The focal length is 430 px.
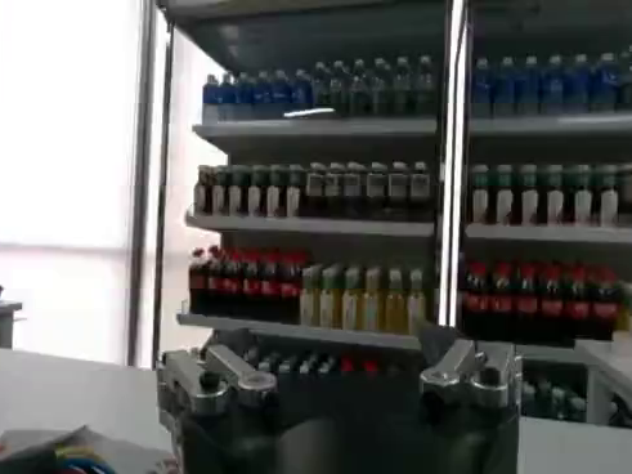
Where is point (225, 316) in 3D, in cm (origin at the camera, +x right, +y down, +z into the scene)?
(-31.8, 28.0, 151.1)

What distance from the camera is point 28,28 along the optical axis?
8.743 feet

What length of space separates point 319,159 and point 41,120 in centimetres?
192.5

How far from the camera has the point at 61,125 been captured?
100.83 inches

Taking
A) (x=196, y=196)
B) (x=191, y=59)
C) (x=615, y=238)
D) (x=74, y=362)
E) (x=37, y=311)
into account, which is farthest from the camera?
(x=37, y=311)

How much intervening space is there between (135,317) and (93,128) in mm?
1121

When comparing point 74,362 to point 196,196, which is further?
point 196,196

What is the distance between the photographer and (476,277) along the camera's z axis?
4.313ft

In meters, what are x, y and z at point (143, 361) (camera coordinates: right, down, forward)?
(-0.932, 0.671, 2.303)

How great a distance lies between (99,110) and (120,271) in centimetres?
93.5

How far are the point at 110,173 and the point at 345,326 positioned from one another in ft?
5.792

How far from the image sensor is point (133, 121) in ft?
7.870

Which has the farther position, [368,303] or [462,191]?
[368,303]

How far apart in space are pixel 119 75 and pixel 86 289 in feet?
4.039

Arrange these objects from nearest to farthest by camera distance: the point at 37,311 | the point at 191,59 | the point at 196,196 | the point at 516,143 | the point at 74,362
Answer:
the point at 74,362, the point at 516,143, the point at 196,196, the point at 191,59, the point at 37,311

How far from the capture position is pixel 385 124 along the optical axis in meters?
1.433

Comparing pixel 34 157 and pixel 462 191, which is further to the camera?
pixel 34 157

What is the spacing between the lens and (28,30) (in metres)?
2.664

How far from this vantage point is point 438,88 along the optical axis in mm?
1423

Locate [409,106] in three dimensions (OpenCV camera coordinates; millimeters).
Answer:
(322, -445, 1455)

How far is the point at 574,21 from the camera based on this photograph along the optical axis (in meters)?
1.388

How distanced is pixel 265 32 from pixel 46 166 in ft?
5.877

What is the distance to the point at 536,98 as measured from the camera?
1353 mm
